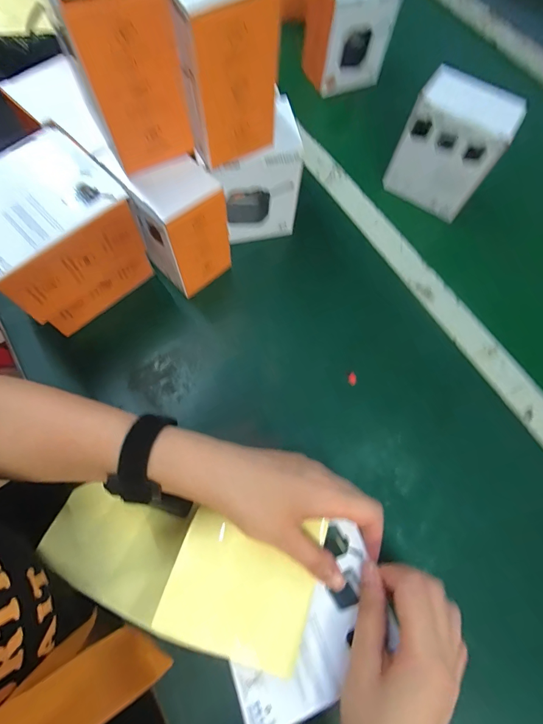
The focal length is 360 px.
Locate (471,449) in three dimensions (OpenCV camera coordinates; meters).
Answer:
(0.193, 0.085, 0.354)

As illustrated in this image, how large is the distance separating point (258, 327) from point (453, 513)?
0.849 ft

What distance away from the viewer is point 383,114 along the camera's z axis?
0.576 m

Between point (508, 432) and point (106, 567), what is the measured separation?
1.261 feet

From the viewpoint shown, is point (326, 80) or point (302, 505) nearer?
point (302, 505)

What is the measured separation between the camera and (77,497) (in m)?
0.313

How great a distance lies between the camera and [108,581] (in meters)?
0.288

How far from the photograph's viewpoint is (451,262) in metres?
0.564

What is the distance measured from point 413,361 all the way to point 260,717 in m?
0.312

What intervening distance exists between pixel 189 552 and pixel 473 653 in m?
0.250

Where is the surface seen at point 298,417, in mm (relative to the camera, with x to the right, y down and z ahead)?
(27, 55, 362)

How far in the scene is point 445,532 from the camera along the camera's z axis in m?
0.330

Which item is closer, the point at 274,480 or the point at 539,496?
the point at 274,480

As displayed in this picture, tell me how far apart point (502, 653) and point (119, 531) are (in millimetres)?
329

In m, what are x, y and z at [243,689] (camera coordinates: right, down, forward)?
(-0.018, 0.202, 0.227)

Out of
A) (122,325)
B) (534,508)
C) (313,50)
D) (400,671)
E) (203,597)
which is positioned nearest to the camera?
(400,671)

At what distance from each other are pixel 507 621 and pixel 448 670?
0.505 feet

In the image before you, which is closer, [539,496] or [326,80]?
[539,496]

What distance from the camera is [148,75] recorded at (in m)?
0.248

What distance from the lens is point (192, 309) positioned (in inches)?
15.57

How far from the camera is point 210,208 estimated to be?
30.9cm

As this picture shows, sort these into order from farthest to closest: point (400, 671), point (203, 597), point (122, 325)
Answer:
point (122, 325)
point (203, 597)
point (400, 671)

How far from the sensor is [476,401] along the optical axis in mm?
371
